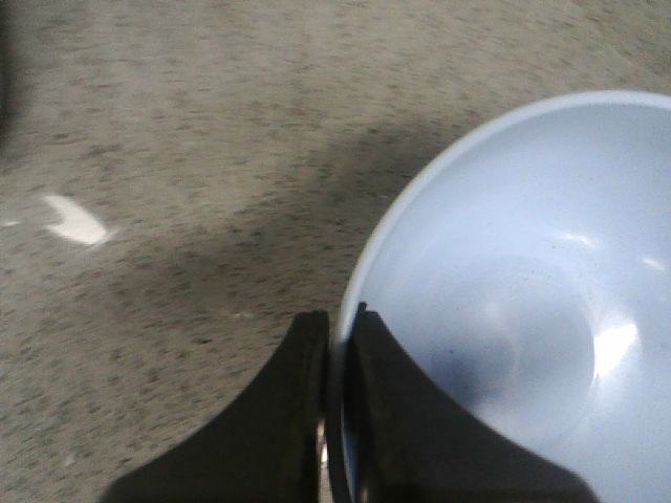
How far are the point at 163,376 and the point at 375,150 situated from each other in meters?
0.137

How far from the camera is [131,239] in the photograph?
0.223m

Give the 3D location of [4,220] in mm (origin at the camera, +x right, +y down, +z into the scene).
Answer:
(-140, -3, 219)

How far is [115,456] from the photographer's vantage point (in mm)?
209

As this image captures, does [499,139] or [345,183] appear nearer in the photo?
[499,139]

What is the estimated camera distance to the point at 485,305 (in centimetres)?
16.3

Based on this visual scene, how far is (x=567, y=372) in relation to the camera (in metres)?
0.165

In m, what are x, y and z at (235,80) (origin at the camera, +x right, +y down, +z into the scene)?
(-0.047, -0.069, 0.240)

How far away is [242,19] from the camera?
0.804 ft

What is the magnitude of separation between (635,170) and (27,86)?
24.1 centimetres

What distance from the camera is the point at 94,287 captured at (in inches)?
8.58

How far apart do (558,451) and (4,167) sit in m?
0.240

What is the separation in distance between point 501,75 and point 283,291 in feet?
0.491

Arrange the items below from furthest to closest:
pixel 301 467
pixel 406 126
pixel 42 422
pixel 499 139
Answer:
pixel 406 126, pixel 42 422, pixel 499 139, pixel 301 467

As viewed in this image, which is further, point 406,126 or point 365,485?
point 406,126

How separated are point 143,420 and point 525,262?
0.162 m

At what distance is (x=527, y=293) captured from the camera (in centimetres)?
16.4

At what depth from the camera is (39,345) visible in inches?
8.35

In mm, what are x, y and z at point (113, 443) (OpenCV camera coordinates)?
(-90, 87, 210)

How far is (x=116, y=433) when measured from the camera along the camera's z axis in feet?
0.689

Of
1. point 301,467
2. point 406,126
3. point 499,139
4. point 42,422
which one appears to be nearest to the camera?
point 301,467

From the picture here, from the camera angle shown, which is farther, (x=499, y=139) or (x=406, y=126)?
(x=406, y=126)

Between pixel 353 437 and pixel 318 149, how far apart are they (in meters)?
0.161
